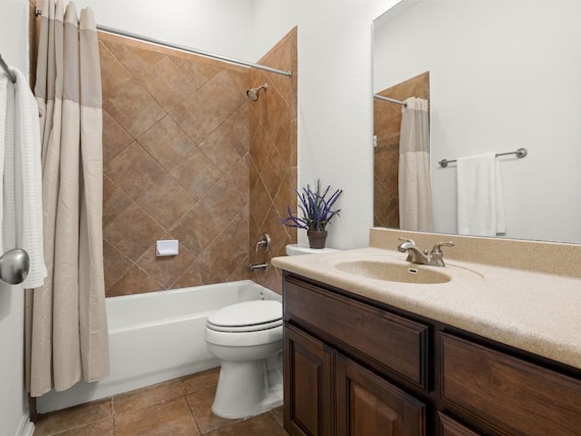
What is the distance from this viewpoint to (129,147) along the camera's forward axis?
2.22m

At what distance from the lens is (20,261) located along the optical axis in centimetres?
50

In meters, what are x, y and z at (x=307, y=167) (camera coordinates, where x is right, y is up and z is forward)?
(0.11, 0.32, 2.02)

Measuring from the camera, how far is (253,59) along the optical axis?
8.78ft

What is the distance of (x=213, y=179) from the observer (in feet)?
8.23

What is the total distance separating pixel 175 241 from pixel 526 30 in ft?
7.37

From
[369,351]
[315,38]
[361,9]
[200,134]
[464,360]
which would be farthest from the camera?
[200,134]

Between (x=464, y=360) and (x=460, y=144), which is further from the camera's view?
(x=460, y=144)

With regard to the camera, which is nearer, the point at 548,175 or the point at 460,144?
the point at 548,175

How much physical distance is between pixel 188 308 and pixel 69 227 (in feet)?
3.56

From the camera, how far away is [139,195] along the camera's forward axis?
7.40 feet

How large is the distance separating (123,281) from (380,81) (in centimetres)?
205

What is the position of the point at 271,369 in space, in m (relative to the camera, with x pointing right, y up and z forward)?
(-0.11, -0.89, 1.86)

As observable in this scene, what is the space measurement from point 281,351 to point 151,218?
133 centimetres

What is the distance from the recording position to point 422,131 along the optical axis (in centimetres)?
141

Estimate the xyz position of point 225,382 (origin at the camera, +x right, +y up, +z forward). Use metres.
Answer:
(-0.34, -0.85, 1.63)

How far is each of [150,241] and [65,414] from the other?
1.09 meters

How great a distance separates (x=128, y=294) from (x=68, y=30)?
5.34ft

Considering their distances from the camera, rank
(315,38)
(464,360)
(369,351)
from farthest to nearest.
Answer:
(315,38) > (369,351) > (464,360)

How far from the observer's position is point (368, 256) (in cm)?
136

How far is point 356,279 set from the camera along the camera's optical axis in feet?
3.06

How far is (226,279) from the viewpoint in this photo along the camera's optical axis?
257 centimetres

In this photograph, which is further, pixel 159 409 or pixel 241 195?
pixel 241 195
